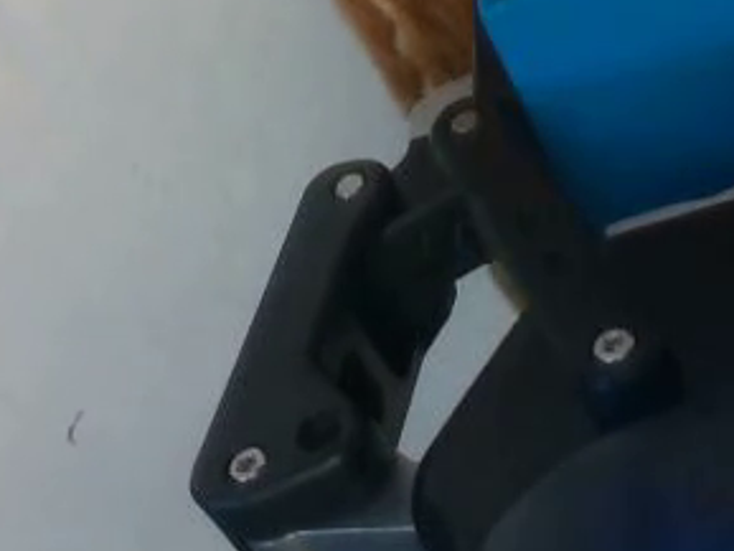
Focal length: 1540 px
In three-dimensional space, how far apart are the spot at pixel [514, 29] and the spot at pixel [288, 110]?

roughly 22.2 cm

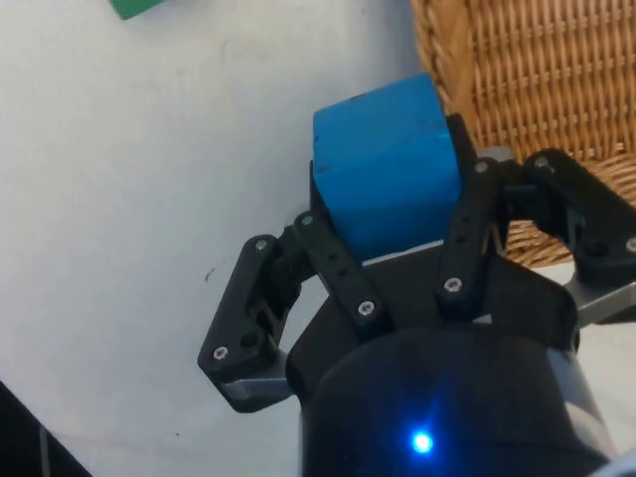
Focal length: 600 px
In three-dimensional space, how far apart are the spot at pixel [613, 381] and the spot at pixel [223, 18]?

roughly 41.7 cm

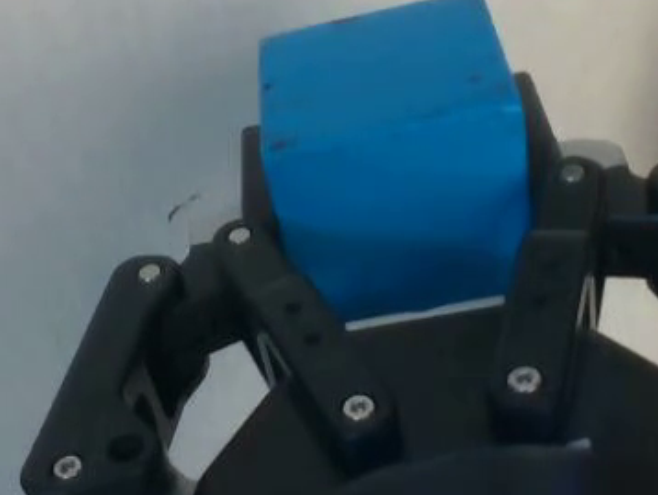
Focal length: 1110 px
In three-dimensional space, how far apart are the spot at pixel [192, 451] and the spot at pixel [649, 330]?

roughly 18.5 cm

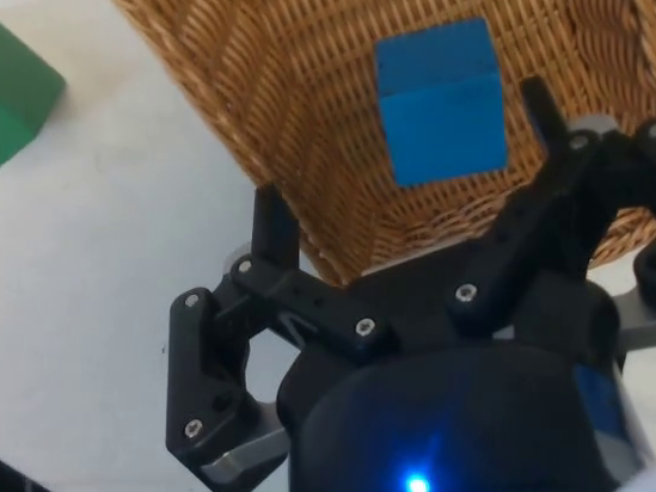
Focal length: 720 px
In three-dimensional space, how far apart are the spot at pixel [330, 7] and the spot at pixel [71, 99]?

roughly 15.1 cm

